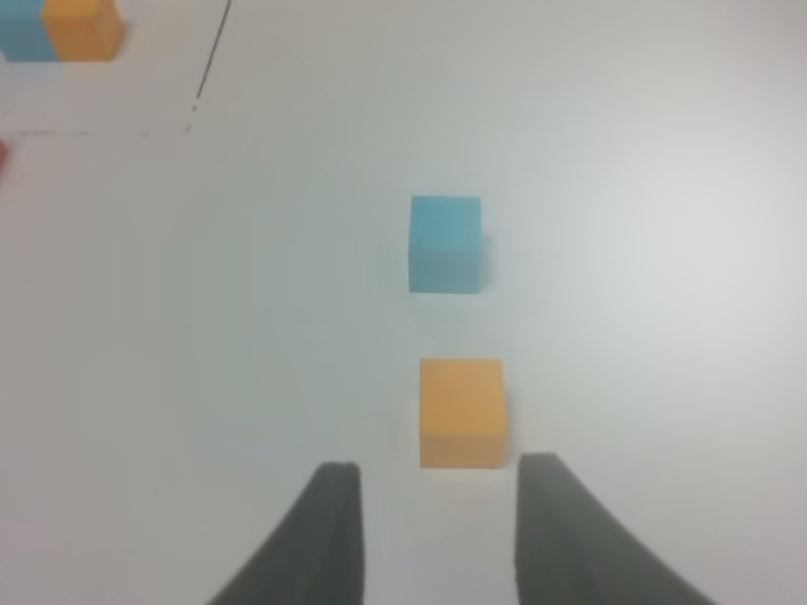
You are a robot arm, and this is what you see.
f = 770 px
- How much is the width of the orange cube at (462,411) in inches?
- Best guess: 1.5 in.
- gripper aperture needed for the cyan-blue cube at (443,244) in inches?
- Best guess: 1.6 in.
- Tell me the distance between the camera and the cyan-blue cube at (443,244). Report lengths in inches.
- That's 16.1 in.
